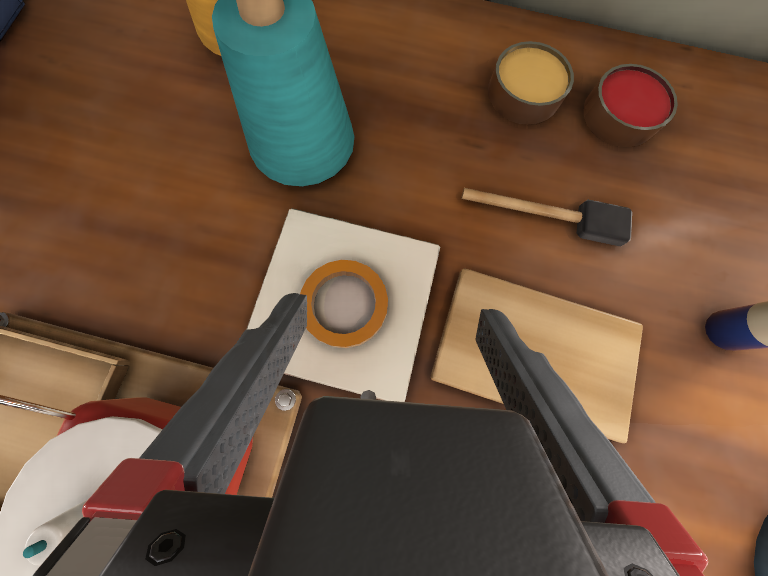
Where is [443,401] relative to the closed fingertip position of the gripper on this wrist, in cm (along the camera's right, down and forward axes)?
(4.5, 7.9, 12.2)

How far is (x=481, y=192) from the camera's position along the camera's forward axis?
32.5cm

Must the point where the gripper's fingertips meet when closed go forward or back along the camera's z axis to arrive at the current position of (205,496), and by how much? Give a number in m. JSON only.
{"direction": "back", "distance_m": 0.111}

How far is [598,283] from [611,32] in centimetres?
29.5

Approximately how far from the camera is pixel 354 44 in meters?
0.379

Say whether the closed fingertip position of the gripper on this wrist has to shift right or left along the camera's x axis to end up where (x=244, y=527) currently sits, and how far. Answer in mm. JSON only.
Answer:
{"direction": "left", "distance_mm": 25}

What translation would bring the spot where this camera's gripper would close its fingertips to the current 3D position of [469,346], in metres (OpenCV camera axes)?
(0.066, 0.034, 0.122)

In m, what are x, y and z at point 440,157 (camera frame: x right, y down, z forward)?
(0.056, -0.128, 0.347)

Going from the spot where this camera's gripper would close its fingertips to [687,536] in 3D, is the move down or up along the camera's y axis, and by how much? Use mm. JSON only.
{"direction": "down", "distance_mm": 32}

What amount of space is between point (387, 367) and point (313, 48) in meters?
0.231

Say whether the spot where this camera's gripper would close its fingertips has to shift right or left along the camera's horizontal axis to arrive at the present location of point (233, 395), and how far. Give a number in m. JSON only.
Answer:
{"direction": "left", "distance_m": 0.045}

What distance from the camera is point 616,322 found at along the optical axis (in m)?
0.298

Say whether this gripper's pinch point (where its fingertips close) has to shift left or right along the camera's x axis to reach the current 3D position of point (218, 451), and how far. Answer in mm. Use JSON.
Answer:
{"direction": "left", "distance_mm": 42}

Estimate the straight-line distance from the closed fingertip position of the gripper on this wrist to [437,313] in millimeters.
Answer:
147

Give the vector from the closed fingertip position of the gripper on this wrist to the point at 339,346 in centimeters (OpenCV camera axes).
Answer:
(-3.9, 3.2, 10.8)

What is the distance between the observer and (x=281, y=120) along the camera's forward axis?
10.06 inches

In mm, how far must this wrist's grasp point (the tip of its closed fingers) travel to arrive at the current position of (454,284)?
160

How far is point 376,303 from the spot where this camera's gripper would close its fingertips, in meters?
0.117

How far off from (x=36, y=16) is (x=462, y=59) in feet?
1.503

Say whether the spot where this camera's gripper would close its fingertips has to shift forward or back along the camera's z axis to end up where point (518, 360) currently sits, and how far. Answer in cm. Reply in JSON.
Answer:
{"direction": "back", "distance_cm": 4.4}
